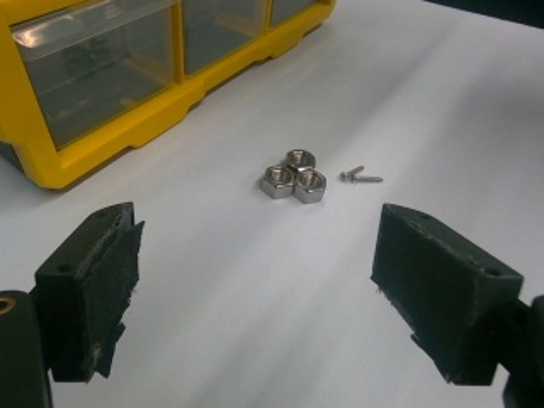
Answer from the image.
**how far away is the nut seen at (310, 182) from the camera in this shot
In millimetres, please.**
roughly 259 millimetres

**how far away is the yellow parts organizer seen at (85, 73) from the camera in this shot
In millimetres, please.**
roughly 227 millimetres

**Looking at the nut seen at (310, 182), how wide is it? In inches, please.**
roughly 0.7 inches

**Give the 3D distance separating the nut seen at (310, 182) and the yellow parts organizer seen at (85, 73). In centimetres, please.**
roughly 16.3 centimetres

